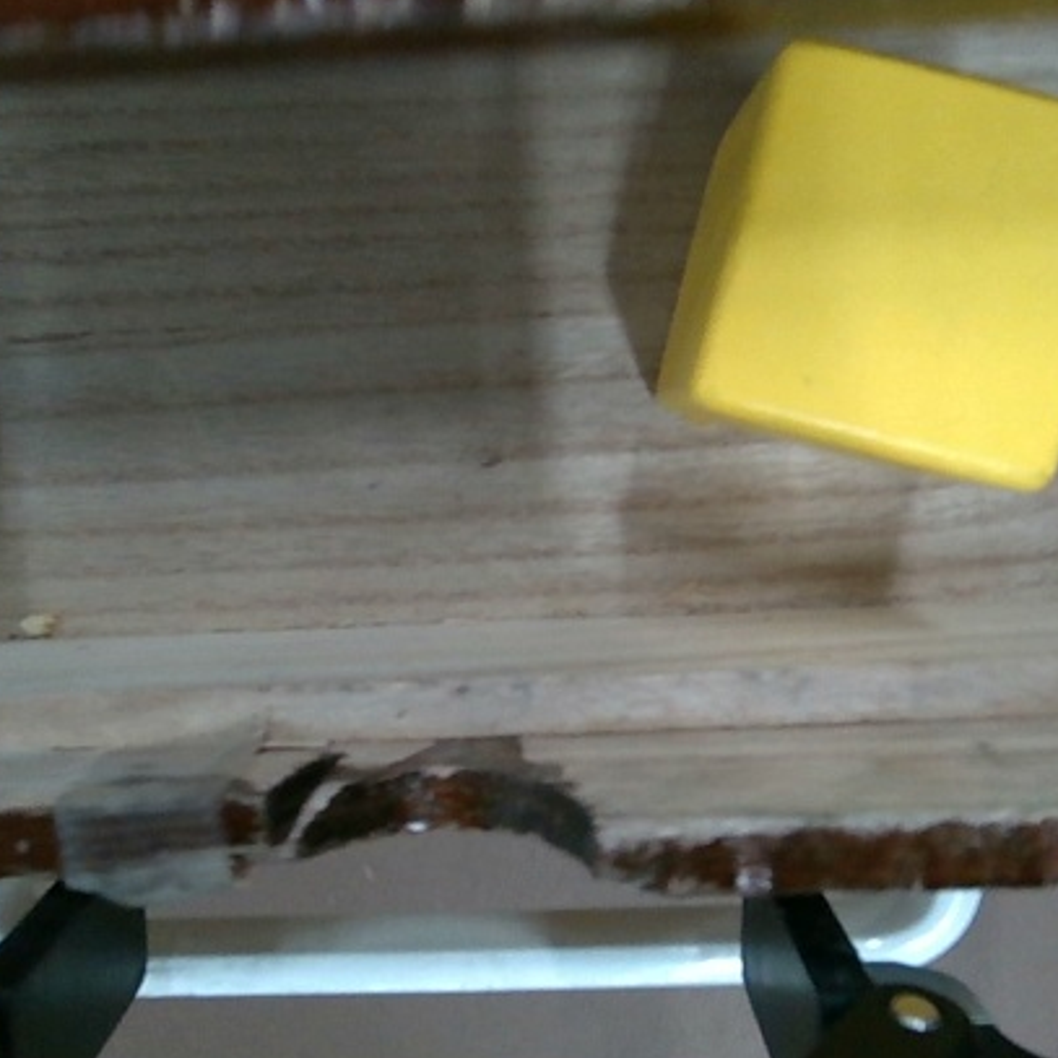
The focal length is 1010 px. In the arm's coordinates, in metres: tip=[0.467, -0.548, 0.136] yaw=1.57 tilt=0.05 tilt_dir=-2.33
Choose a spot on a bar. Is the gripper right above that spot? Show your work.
Bar: pixel (453, 952)
Where the gripper would land: (461, 835)
Error right in the picture ≈ -0.001 m
Error up in the picture ≈ -0.018 m
Picture right, in the arm's axes = (cos(yaw), sin(yaw)) = (cos(1.57), sin(1.57)) = (0.001, 1.000)
Picture up, in the arm's axes = (-sin(yaw), cos(yaw)) = (-1.000, 0.001)
Move = error right × picture right + error up × picture up = -0.001 × (0.001, 1.000) + (-0.018) × (-1.000, 0.001) = (0.018, -0.001) m
Target = tip + move = (0.467, -0.548) + (0.018, -0.001) = (0.485, -0.549) m
Length of the move = √(0.018² + (-0.001)²) = 0.018 m
Lined up (within 0.02 m)? 0.018 < 0.02, so yes
